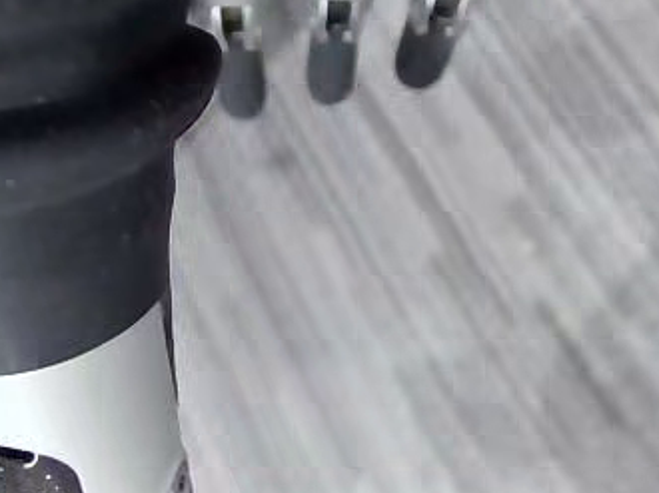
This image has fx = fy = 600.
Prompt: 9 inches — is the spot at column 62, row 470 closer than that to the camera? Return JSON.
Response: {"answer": true}

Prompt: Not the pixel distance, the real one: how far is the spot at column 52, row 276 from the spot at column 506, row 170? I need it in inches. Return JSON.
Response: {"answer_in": 22.7}

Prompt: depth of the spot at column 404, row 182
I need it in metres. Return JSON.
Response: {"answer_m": 0.664}

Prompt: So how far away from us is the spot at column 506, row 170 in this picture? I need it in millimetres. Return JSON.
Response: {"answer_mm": 598}

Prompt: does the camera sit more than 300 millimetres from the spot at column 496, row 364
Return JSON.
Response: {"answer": true}

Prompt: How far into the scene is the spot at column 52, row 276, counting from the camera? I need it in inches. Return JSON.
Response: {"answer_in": 2.6}

